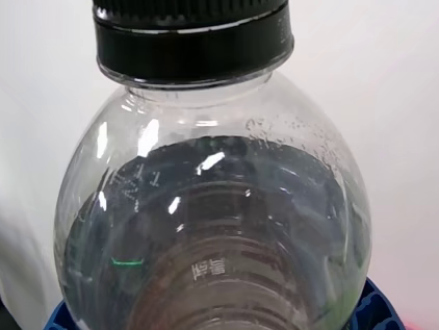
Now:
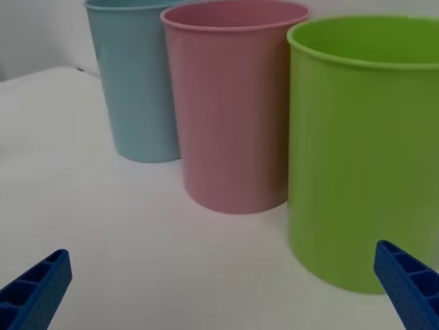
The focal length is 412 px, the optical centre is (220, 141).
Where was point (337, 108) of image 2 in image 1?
out of view
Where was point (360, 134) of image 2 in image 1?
out of view
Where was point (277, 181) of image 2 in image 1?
out of view
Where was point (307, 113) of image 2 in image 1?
out of view
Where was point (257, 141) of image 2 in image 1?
out of view
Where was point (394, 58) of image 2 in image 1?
out of view
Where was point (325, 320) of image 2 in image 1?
out of view
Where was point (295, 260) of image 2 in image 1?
out of view
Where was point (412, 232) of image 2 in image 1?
out of view
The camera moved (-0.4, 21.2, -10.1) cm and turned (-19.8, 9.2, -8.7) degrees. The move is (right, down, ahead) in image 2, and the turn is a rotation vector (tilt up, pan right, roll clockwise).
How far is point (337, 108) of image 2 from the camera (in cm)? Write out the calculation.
Same point in image 1: out of view, so can't triangulate
Depth ≈ 30.5 cm
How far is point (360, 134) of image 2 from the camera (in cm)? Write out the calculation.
Same point in image 1: out of view, so can't triangulate
Depth ≈ 30.5 cm
